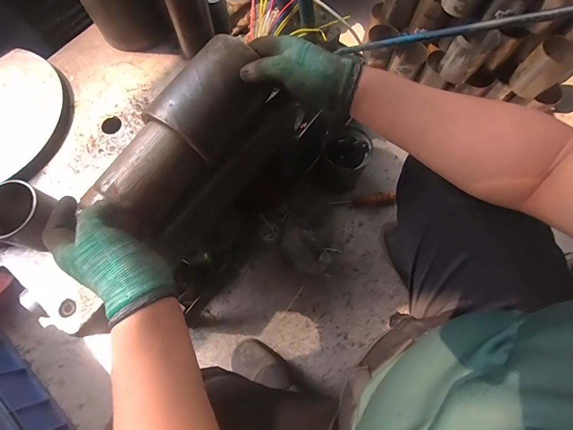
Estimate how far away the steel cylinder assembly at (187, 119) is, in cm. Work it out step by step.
Endpoints: (242, 37), (86, 206)
Actual size ≈ 29.2 cm
Apparent size = sqrt((242 - 86)^2 + (206 - 37)^2) = 230 px
Focal length ≈ 340 px
Depth = focal length * actual size / apparent size = 340 * 29.2 / 230 = 43.2 cm
